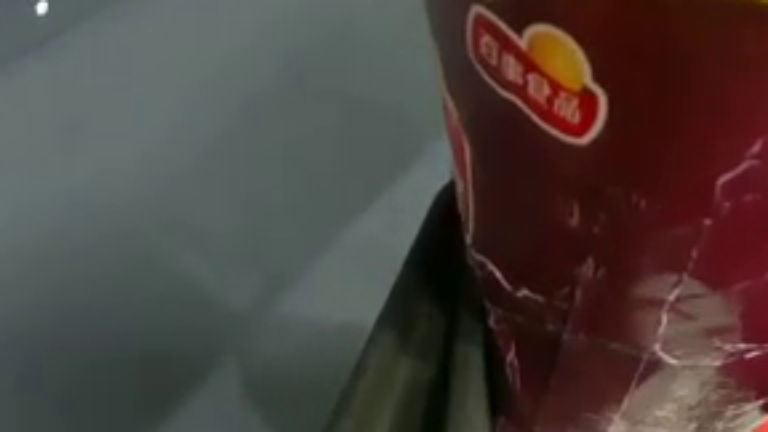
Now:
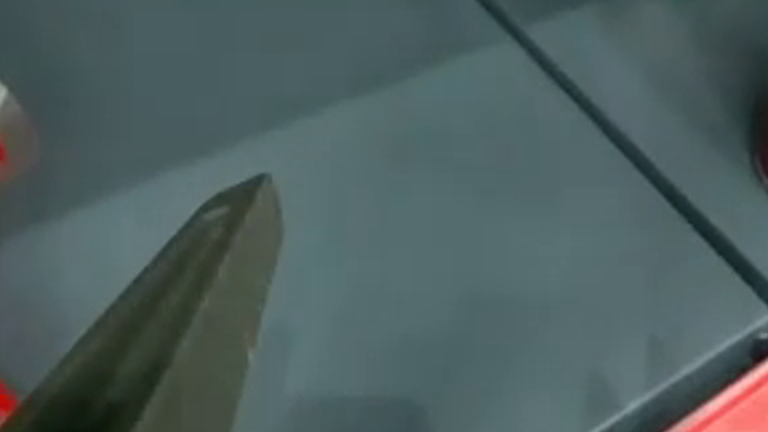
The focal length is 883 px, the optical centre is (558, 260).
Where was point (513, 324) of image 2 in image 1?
out of view
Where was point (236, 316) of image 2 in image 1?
on the gripper
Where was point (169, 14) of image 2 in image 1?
out of view
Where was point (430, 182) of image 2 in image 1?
out of view
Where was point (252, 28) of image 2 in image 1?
out of view
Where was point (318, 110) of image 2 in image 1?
out of view
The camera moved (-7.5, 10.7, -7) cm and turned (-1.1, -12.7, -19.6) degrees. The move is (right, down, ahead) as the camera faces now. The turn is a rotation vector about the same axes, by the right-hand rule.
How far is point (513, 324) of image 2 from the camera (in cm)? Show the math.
In image 1: out of view, so can't triangulate
Estimated depth ≈ 24.4 cm
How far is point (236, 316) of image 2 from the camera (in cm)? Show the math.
In image 1: it moves with the camera, so can't triangulate
Estimated depth ≈ 10.9 cm
